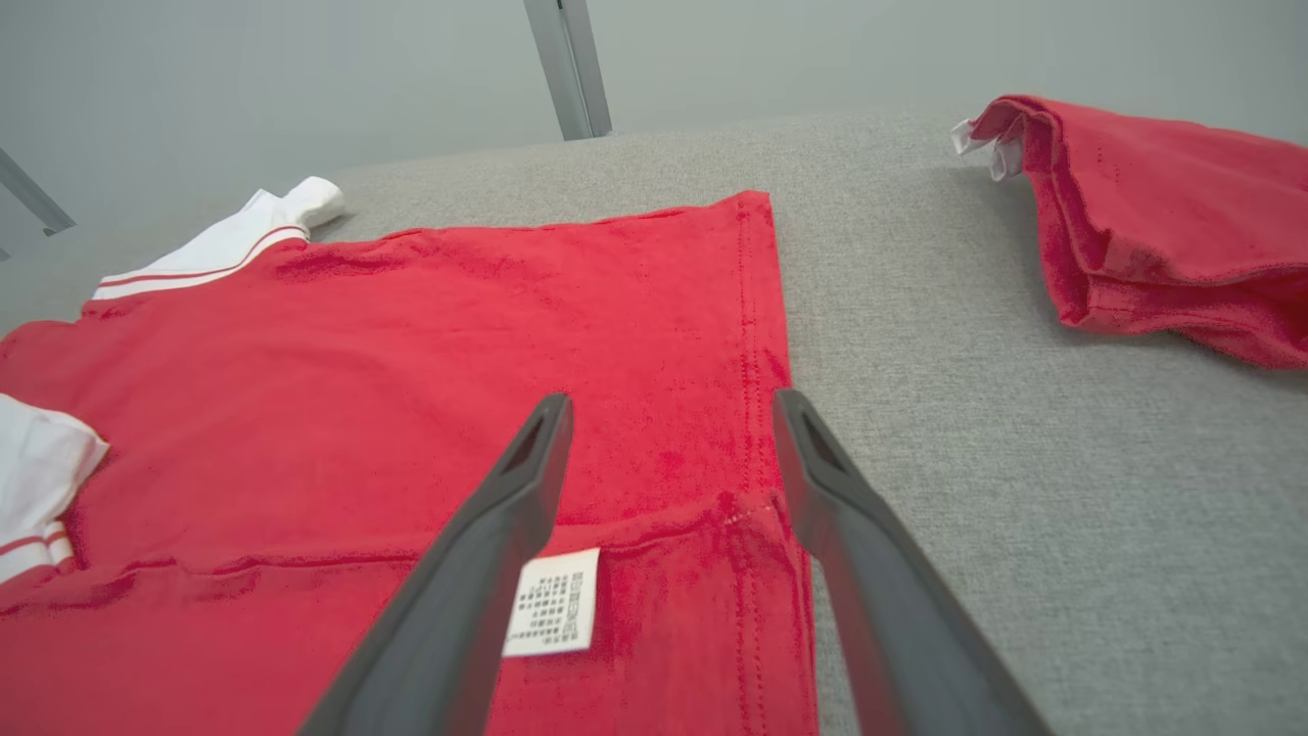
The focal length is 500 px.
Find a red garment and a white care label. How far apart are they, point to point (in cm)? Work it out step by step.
Red garment: at (1169, 195), depth ≈ 17.1 cm
White care label: at (552, 622), depth ≈ 12.8 cm
Offset in the image plane ≈ 24.7 cm
Depth offset = 17.1 - 12.8 = 4.3 cm
Straight-line distance = sqrt(offset in the image plane^2 + depth offset^2) = sqrt(24.7^2 + 4.3^2) = 25.1 cm
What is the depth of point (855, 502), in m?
0.07
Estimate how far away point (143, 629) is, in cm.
16.9
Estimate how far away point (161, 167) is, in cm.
81.2
